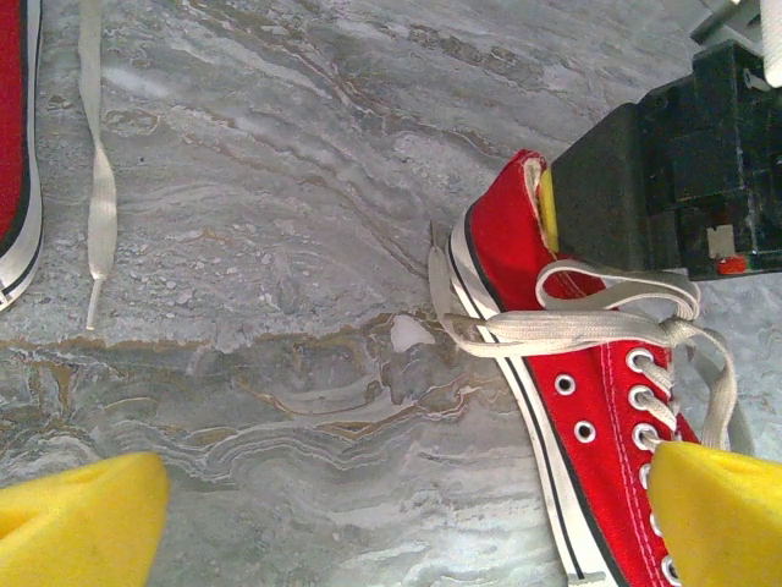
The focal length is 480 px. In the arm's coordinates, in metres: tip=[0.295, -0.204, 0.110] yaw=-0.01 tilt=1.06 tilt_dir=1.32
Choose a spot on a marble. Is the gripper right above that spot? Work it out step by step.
Marble: pixel (288, 140)
Spot straight below the gripper: (300, 527)
Gap right in the image ≈ -0.028 m
Gap up in the image ≈ 0.181 m
Image right, in the arm's axes = (cos(yaw), sin(yaw)) = (cos(-0.01), sin(-0.01)) = (1.000, -0.010)
Image up, in the arm's axes = (-sin(yaw), cos(yaw)) = (0.010, 1.000)
Move = gap right × image right + gap up × image up = -0.028 × (1.000, -0.010) + 0.181 × (0.010, 1.000) = (-0.026, 0.181) m
Target = tip + move = (0.295, -0.204) + (-0.026, 0.181) = (0.269, -0.023) m
Distance to move = √((-0.026)² + 0.181²) = 0.183 m
Lined up (within 0.02 m)? 0.183 ≥ 0.02, so no
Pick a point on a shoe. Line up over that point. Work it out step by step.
Shoe: pixel (584, 366)
Spot straight below the gripper: (300, 527)
Gap right in the image ≈ 0.094 m
Gap up in the image ≈ 0.056 m
Image right, in the arm's axes = (cos(yaw), sin(yaw)) = (cos(-0.01), sin(-0.01)) = (1.000, -0.010)
Image up, in the arm's axes = (-sin(yaw), cos(yaw)) = (0.010, 1.000)
Move = gap right × image right + gap up × image up = 0.094 × (1.000, -0.010) + 0.056 × (0.010, 1.000) = (0.095, 0.055) m
Target = tip + move = (0.295, -0.204) + (0.095, 0.055) = (0.390, -0.149) m
Distance to move = √(0.095² + 0.055²) = 0.110 m
Lined up to begin with (within 0.02 m)? 0.110 ≥ 0.02, so no
